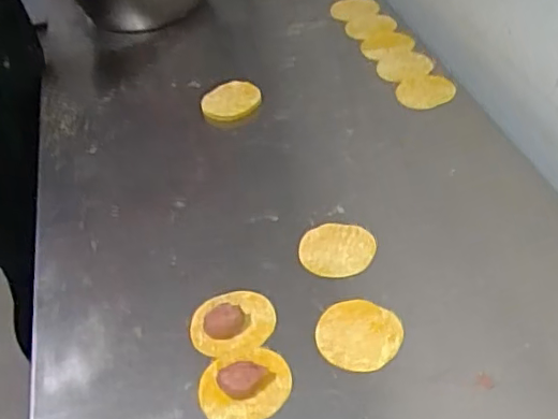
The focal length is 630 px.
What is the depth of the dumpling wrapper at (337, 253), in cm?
71.9
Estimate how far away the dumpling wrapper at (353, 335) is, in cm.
63.0
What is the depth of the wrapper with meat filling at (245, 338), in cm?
64.5
